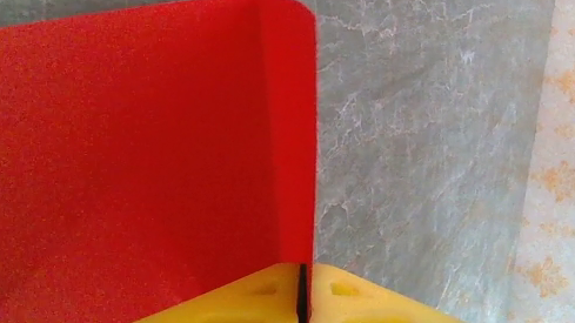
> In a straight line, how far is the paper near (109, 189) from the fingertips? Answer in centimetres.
I'd put it at 5.2 centimetres.
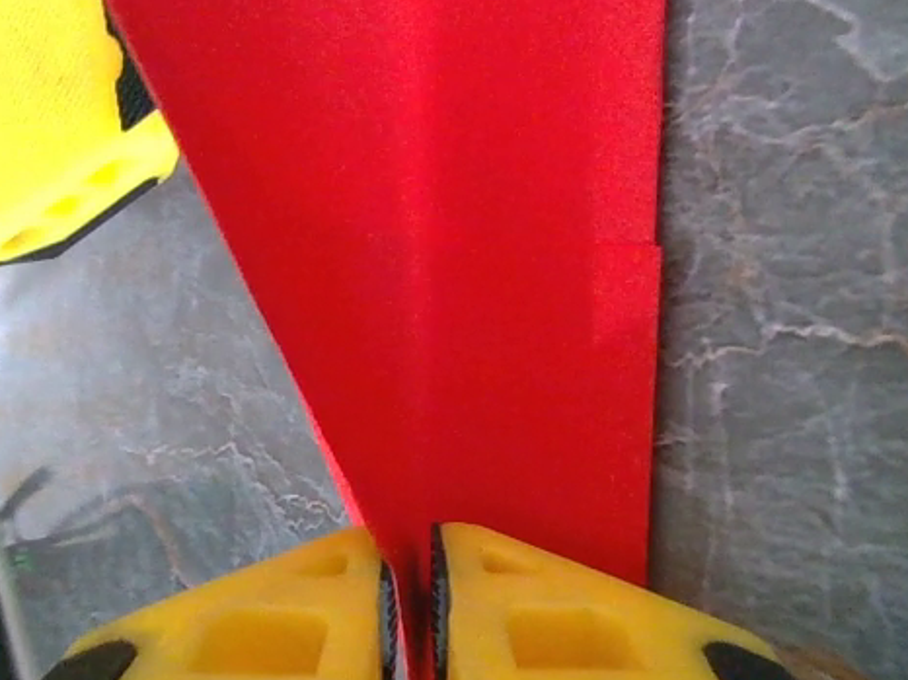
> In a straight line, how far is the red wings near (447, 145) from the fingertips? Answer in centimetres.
I'd put it at 5.3 centimetres.
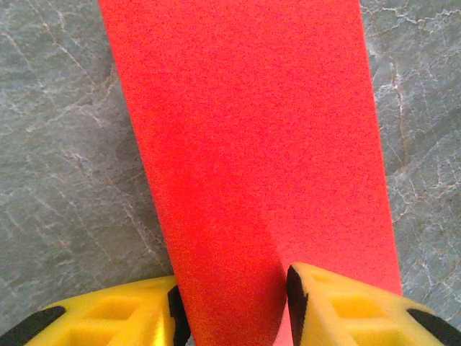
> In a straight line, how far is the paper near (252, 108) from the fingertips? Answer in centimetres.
I'd put it at 5.5 centimetres.
